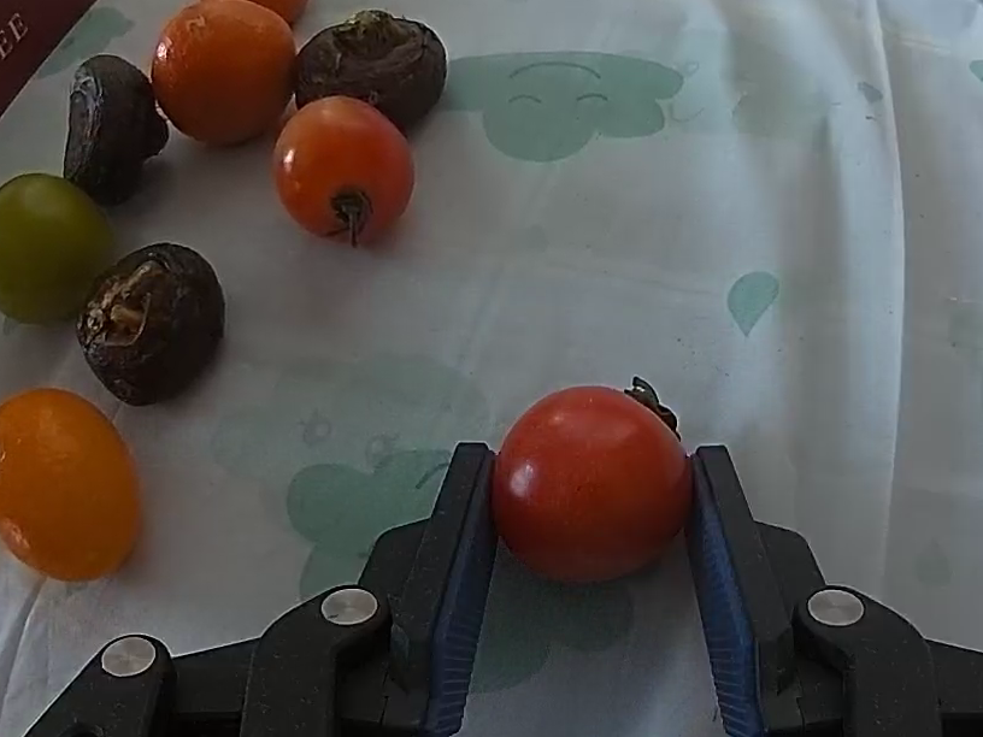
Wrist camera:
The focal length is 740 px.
If someone pokes the right side of the red tomato near (594, 477) from the camera's perspective, does it slide closer or farther with respect to the green tomato near (45, 243)?
Answer: closer
Sweeping your gaze up the frame from its lower edge, which would you notice first, the green tomato near (45, 243) or the red tomato near (594, 477)?
Answer: the red tomato
If you edit the photo so the dark fruit near (152, 319) and the red tomato near (594, 477) trade places, would the red tomato near (594, 477) then be on the right or left of the dark fruit near (152, 319)?
Answer: left
